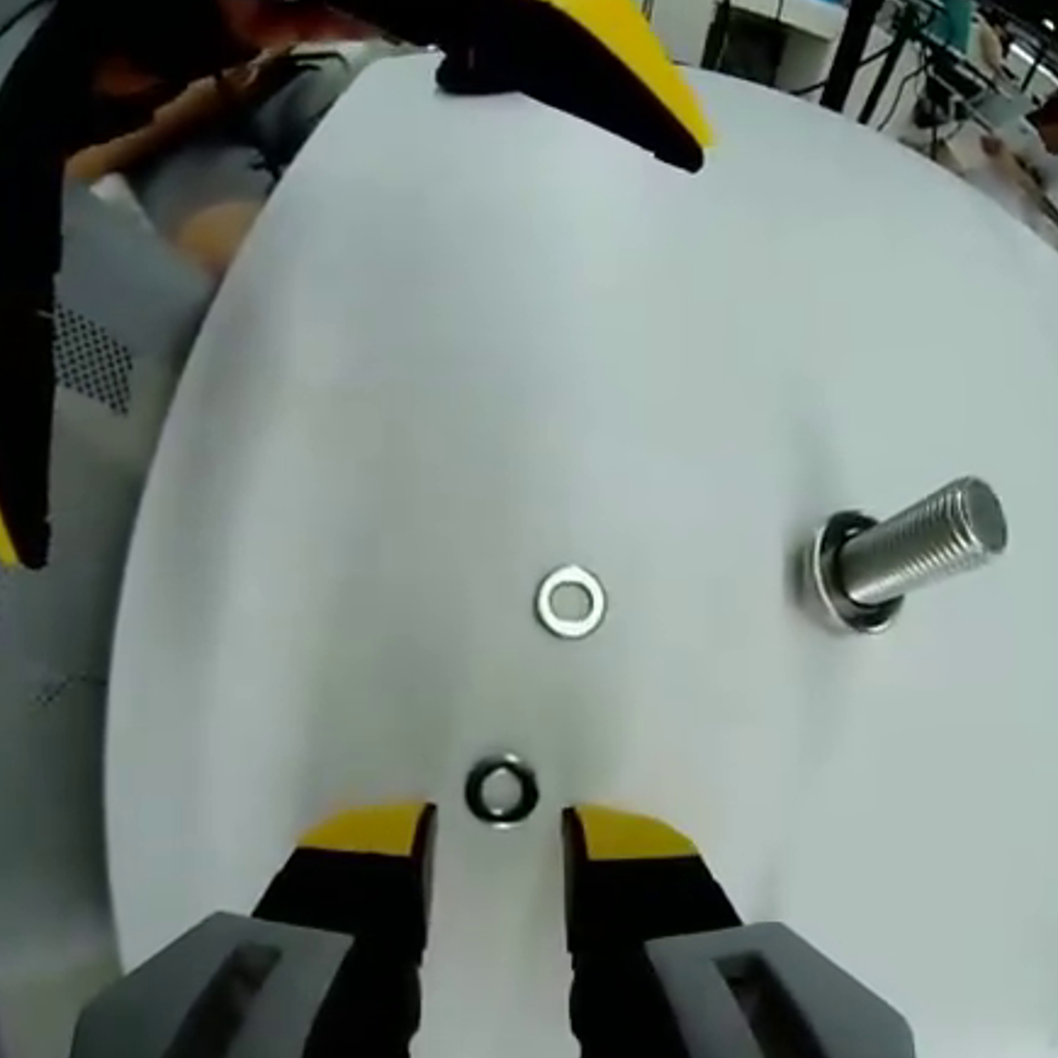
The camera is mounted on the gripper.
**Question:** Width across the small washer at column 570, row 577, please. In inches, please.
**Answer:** approximately 0.7 inches

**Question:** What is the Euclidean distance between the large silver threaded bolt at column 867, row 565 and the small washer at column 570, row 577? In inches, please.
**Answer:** approximately 3.2 inches

